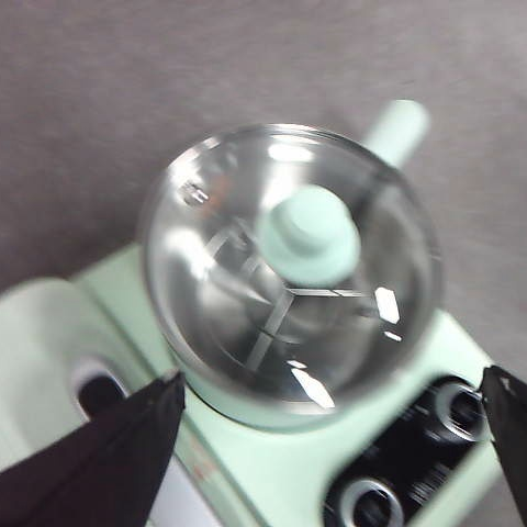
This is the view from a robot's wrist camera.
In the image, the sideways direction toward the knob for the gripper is left.
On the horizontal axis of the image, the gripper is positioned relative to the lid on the right.
